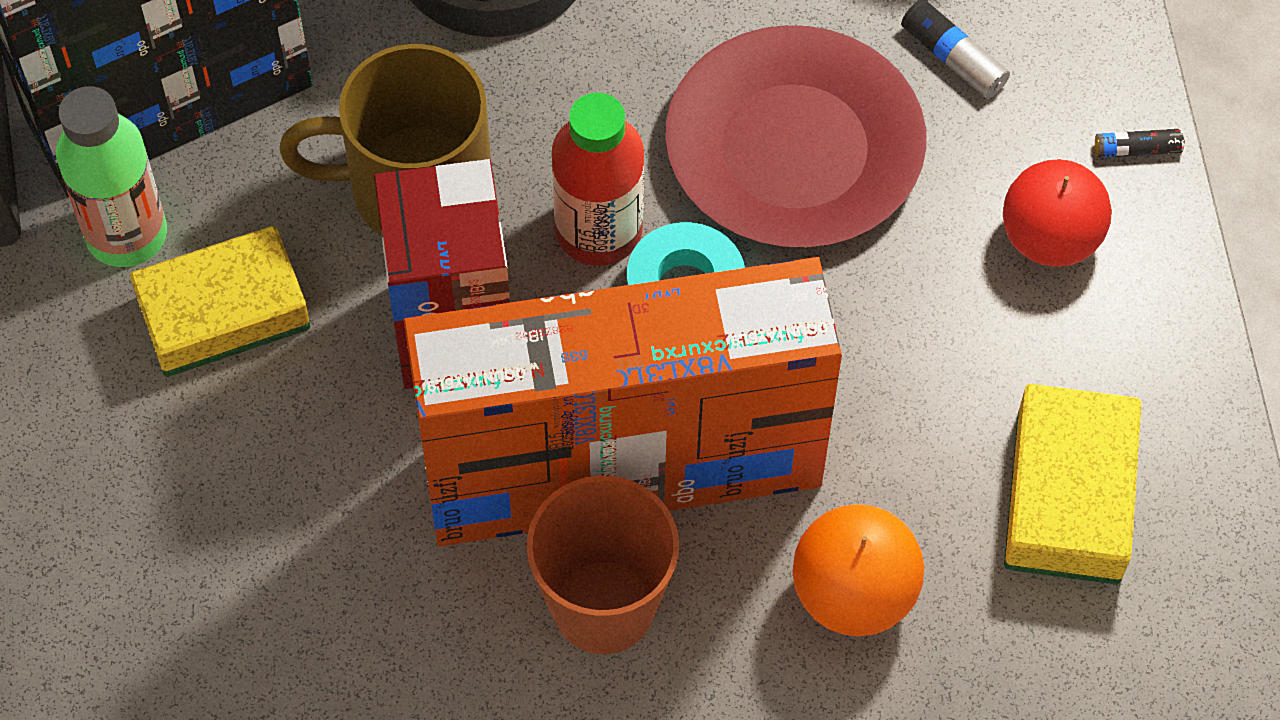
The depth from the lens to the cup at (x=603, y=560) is 1.5 m.
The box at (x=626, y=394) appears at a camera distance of 1.4 m.
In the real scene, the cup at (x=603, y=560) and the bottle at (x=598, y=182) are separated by 0.2 m, point to point.
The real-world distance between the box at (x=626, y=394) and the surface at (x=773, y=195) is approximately 0.3 m.
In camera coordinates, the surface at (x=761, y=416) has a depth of 1.4 m.
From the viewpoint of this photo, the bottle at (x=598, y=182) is 1.5 m away.
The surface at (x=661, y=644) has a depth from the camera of 1.5 m.
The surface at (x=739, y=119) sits 1.6 m from the camera.
